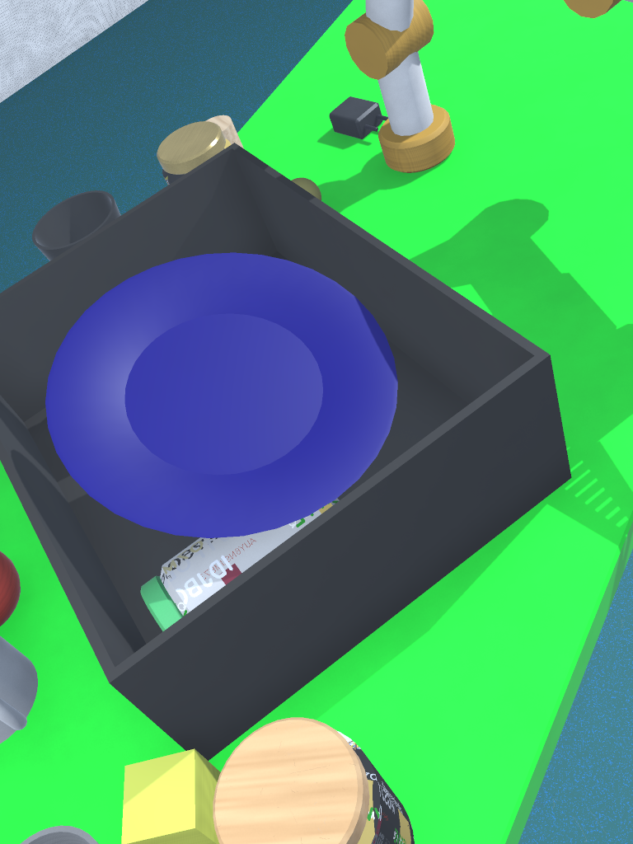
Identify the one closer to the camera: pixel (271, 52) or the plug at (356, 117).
plug at (356, 117)

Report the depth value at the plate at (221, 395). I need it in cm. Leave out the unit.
59.2

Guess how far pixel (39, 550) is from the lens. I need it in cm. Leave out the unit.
69.9

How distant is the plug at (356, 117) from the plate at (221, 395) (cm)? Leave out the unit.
46.2

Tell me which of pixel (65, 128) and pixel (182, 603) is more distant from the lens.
pixel (65, 128)

